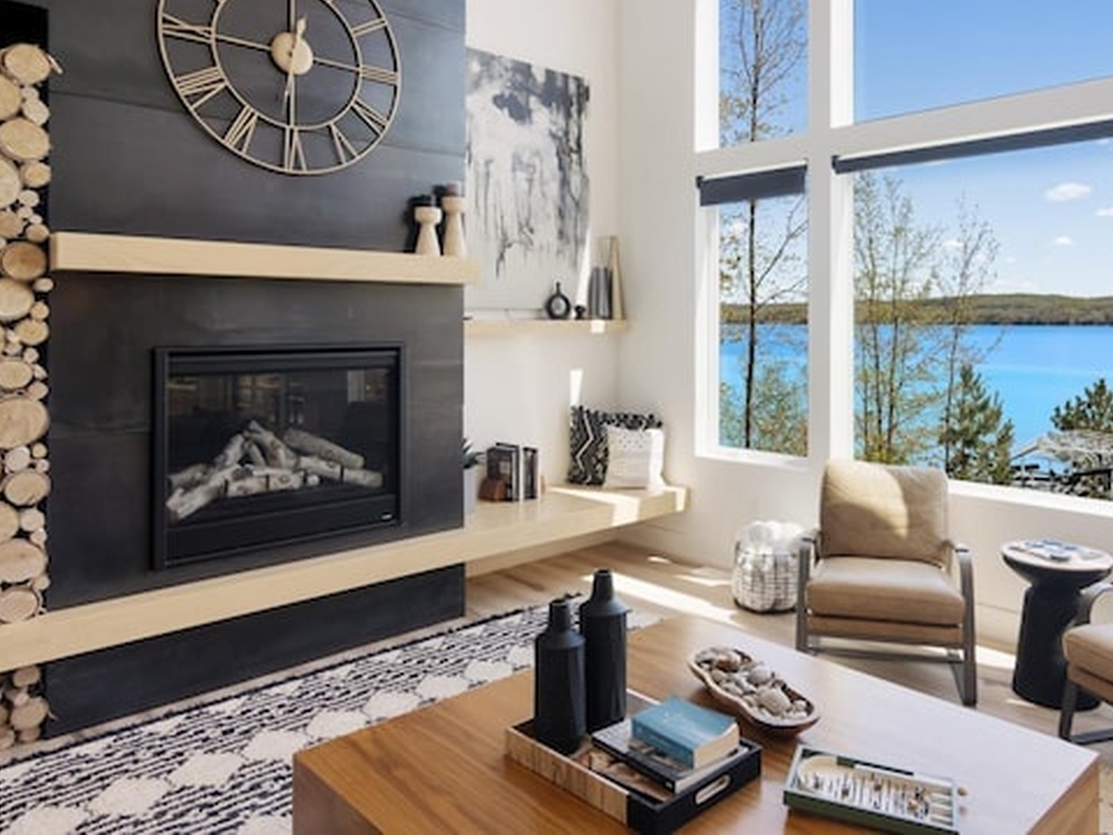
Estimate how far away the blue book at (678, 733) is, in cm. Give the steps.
Opposite edges: (634, 714), (734, 751)
Physical size ≈ 22.0 cm
Size in pixels = √((734 - 634)² + (751 - 714)²) = 107 px
Focal length ≈ 860 px
Distance from the camera = focal length · physical size / size in pixels = 860 · 22.0 / 107 = 176.8 cm
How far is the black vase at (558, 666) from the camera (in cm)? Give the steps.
Opposite edges: (560, 597), (559, 753)
Physical size ≈ 33.3 cm
Size in pixels = √((560 - 559)² + (753 - 597)²) = 156 px
Distance from the camera = focal length · physical size / size in pixels = 860 · 33.3 / 156 = 183.6 cm
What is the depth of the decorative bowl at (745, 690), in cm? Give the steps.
Opposite edges: (696, 652), (806, 729)
Physical size ≈ 32.2 cm
Size in pixels = √((806 - 696)² + (729 - 652)²) = 134 px
Distance from the camera = focal length · physical size / size in pixels = 860 · 32.2 / 134 = 206.7 cm
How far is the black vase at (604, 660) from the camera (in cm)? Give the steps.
Opposite edges: (598, 569), (608, 726)
Physical size ≈ 34.6 cm
Size in pixels = √((608 - 598)² + (726 - 569)²) = 157 px
Distance from the camera = focal length · physical size / size in pixels = 860 · 34.6 / 157 = 189.5 cm
